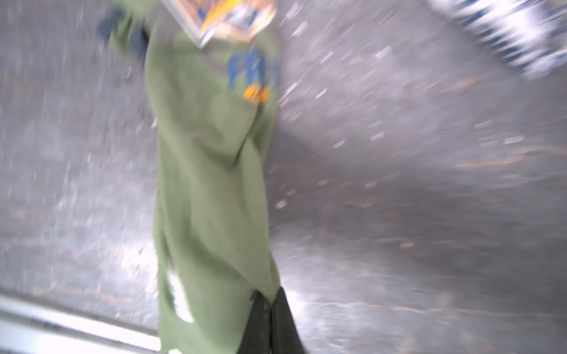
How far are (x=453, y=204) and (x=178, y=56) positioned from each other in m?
0.365

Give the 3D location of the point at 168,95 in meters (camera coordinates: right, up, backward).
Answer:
(-0.120, 0.080, -0.210)

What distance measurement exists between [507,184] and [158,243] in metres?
0.427

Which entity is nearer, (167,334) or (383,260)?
(167,334)

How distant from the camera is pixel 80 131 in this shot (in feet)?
0.683

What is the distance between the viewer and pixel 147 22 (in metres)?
0.223

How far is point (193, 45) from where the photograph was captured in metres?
0.226

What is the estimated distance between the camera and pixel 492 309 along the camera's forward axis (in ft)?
0.871

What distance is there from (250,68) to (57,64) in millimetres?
206

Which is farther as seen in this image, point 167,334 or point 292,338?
point 167,334

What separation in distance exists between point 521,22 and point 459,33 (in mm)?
55

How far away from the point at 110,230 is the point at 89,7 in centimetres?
23.4

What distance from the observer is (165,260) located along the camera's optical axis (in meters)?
0.194

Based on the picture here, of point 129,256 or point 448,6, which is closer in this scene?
point 129,256

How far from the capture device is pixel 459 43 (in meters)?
0.296

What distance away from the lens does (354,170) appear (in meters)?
0.253

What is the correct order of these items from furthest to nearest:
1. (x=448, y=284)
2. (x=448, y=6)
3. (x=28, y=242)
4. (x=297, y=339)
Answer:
1. (x=448, y=6)
2. (x=448, y=284)
3. (x=28, y=242)
4. (x=297, y=339)

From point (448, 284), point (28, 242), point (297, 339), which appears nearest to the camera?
point (297, 339)

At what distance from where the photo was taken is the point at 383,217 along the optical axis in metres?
0.253

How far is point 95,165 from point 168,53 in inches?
5.35

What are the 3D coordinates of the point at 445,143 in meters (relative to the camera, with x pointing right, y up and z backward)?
(0.207, 0.040, -0.277)

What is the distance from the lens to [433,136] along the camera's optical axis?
10.84 inches

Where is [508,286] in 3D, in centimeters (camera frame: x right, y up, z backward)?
(27.7, -12.6, -27.2)
